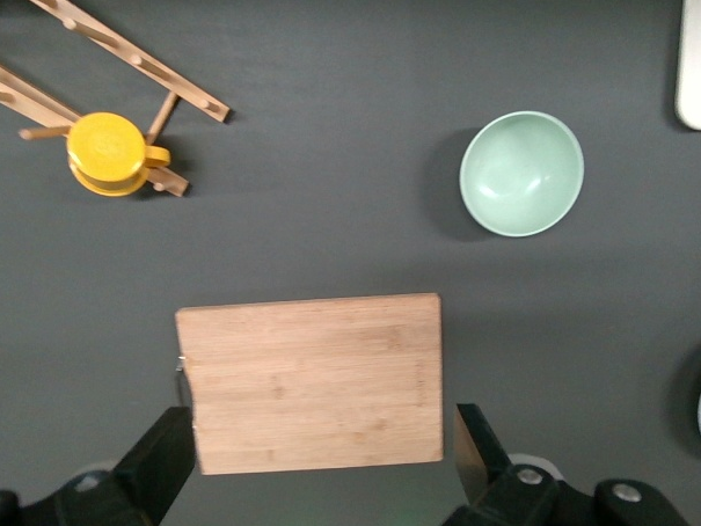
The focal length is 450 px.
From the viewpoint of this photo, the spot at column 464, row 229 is 21.8 inches away.
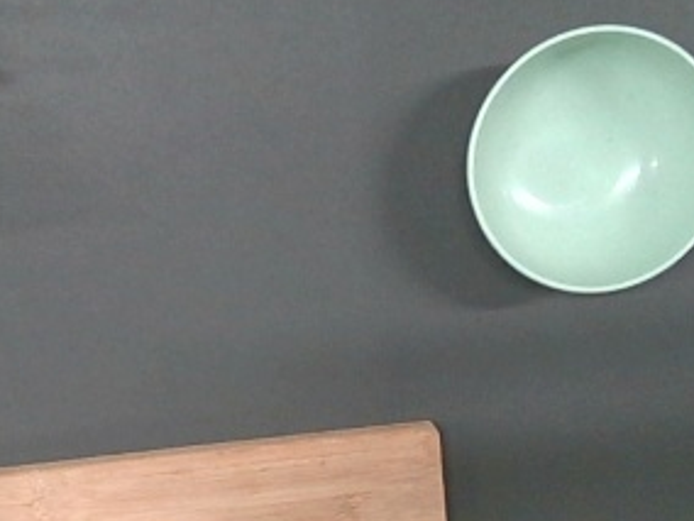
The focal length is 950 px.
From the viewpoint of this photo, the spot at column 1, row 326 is 21.0 inches away.
